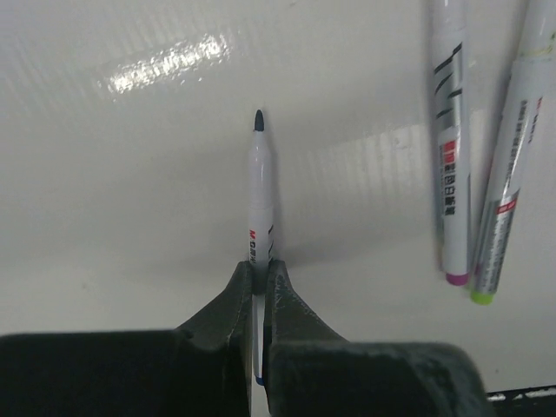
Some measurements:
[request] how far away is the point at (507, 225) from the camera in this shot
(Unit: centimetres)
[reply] 12.9 centimetres
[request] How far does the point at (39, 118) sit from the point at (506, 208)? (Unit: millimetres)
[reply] 177 millimetres
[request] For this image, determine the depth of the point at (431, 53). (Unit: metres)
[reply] 0.107 metres
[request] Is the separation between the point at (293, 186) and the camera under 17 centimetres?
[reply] Yes
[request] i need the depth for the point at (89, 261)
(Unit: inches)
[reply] 6.1 inches
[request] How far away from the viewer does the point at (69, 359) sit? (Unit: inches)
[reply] 1.3 inches
